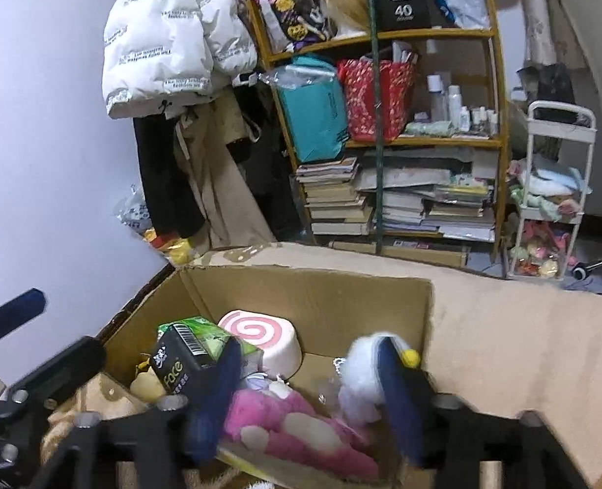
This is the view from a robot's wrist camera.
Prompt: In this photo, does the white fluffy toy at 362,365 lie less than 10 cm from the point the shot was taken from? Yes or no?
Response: No.

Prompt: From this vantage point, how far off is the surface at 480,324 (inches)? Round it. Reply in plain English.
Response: Relative to the camera, the surface at 480,324 sits at a depth of 11 in.

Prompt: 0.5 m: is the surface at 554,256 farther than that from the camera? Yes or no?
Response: Yes.

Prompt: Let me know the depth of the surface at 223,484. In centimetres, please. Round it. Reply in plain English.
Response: The depth of the surface at 223,484 is 20 cm.

